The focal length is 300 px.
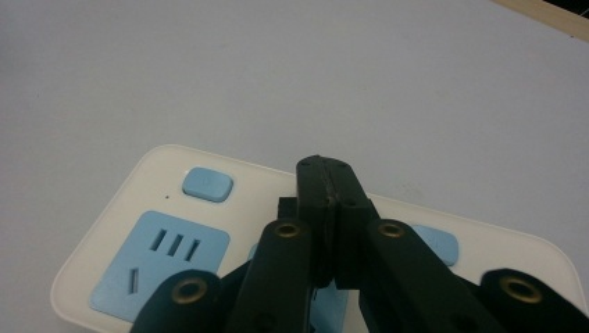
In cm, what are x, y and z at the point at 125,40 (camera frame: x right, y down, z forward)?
(-12.3, -9.1, 21.9)

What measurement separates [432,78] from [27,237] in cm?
24.1

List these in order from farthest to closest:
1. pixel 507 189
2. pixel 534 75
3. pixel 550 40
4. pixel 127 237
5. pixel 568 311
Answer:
pixel 550 40 > pixel 534 75 > pixel 507 189 > pixel 127 237 > pixel 568 311

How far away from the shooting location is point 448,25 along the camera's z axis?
0.244 metres

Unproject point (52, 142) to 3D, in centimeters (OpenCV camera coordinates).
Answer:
(-13.1, -1.3, 16.3)

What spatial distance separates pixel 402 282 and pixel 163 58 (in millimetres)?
211

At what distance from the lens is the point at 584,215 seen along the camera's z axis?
0.480 feet

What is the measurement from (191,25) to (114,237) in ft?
0.615

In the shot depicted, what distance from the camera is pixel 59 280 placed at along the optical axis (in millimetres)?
94

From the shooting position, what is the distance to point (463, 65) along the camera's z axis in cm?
21.3

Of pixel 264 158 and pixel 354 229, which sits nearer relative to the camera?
pixel 354 229

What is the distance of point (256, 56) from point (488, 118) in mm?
156

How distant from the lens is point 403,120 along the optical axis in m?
0.180

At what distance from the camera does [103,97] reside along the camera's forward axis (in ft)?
0.603

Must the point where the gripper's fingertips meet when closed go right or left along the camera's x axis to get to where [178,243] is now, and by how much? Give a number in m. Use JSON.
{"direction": "left", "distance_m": 0.048}

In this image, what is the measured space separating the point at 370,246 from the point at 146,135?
0.477 ft

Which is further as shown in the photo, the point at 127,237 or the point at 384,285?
the point at 127,237

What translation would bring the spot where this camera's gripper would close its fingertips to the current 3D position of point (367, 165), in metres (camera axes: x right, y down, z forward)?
(0.030, -0.007, 0.048)

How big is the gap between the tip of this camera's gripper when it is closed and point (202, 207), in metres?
0.043

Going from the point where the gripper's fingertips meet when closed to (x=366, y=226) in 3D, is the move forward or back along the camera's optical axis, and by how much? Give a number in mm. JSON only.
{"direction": "back", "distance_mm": 41}

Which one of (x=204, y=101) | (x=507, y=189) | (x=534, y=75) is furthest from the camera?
(x=534, y=75)

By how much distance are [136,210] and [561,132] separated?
9.05 inches

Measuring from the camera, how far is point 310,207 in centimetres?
7.5

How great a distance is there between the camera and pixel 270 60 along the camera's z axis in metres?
0.210

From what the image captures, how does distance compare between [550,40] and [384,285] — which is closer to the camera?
[384,285]

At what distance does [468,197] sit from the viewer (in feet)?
0.492

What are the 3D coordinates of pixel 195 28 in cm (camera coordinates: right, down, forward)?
(-7.6, -10.6, 23.1)
